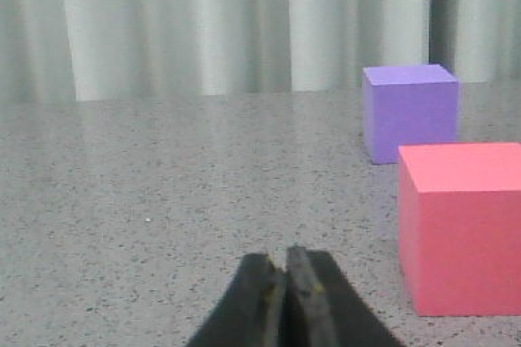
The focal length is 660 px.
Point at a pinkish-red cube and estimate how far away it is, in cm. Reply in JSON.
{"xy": [479, 202], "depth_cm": 27.9}
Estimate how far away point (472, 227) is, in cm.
28.3
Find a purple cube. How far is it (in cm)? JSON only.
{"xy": [410, 100], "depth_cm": 47.1}
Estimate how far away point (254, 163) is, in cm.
49.9
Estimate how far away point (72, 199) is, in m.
0.449
